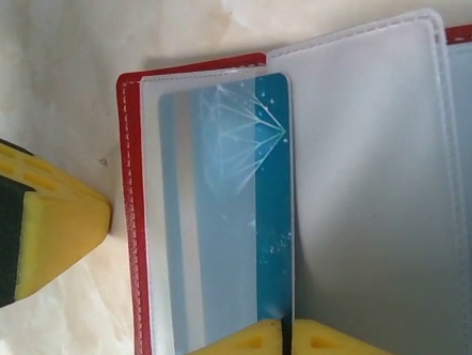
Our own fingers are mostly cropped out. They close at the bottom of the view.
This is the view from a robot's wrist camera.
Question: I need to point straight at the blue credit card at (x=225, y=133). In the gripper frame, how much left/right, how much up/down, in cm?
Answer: left by 1.7, up by 3.4

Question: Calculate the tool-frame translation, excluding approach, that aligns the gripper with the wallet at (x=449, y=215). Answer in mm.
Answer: right by 33, up by 29

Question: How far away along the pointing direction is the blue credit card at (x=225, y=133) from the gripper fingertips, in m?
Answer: 0.043

